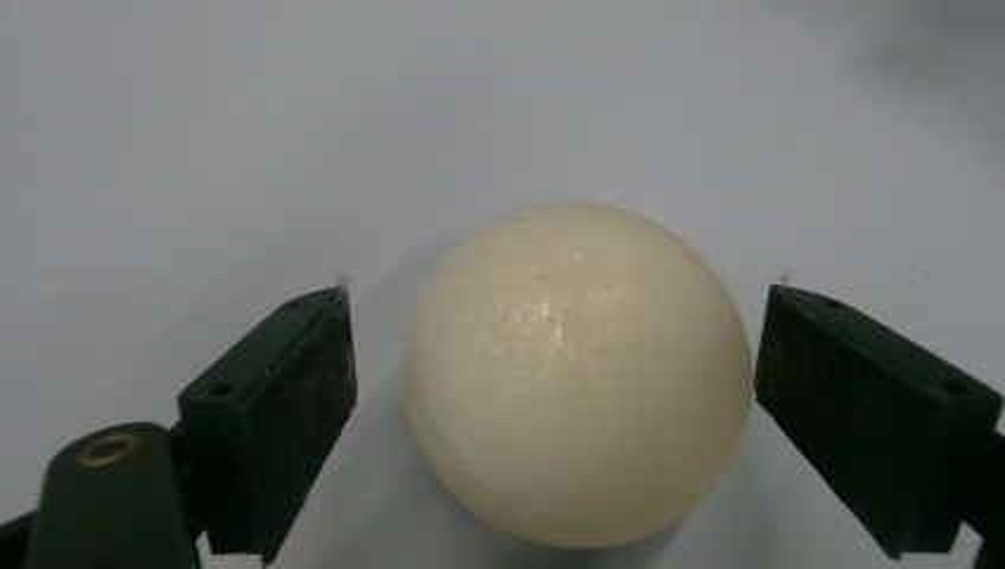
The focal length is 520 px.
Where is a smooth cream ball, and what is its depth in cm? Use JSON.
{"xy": [577, 356], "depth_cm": 9.2}
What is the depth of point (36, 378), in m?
0.125
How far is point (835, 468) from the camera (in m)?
0.077
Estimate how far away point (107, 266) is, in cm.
13.8
